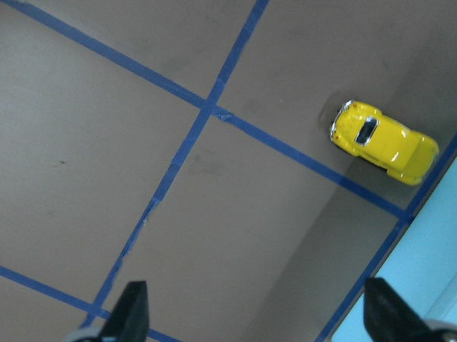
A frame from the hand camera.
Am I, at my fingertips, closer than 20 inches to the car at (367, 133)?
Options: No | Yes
Yes

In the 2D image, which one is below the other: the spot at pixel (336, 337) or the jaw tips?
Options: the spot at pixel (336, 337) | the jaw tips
the spot at pixel (336, 337)

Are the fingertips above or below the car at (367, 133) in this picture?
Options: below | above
below

